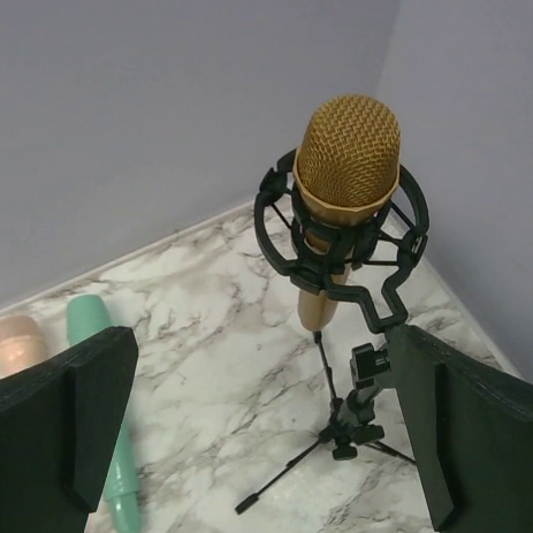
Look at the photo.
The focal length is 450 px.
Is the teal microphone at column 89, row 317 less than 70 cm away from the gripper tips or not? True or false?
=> true
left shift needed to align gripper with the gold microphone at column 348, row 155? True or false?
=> false
